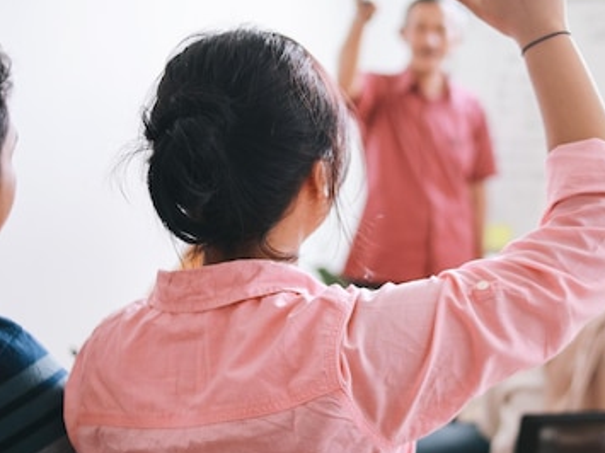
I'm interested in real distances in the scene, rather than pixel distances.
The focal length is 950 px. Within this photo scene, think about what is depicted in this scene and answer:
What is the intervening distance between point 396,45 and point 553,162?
294 centimetres

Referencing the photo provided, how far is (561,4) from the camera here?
2.61 feet

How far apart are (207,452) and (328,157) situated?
0.25 meters

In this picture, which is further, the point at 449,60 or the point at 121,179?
the point at 449,60

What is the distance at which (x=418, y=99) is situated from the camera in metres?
3.22

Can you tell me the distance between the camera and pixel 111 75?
244cm

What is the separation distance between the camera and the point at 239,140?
750 mm

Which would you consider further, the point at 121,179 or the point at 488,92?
the point at 488,92

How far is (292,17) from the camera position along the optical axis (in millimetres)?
3265

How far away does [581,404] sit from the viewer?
1746 millimetres

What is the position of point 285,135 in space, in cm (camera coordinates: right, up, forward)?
(-1, 7, 75)

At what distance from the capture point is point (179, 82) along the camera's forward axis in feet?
2.57

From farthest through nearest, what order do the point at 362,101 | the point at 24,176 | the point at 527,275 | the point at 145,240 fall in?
the point at 362,101 > the point at 145,240 > the point at 24,176 > the point at 527,275

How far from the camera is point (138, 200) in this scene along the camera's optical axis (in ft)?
8.51

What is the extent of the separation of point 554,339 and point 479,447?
1.37 metres

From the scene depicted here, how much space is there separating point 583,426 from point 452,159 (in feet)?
5.87

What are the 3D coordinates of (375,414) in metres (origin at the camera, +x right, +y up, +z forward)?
(0.05, -0.14, 0.71)

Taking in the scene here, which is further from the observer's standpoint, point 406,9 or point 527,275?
point 406,9

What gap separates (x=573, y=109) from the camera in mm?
775

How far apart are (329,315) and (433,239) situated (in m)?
2.59

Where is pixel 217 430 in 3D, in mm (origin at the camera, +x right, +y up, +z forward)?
(-64, -154, 734)

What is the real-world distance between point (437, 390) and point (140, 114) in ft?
1.21

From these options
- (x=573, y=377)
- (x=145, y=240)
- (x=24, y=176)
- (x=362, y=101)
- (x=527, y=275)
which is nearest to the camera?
(x=527, y=275)
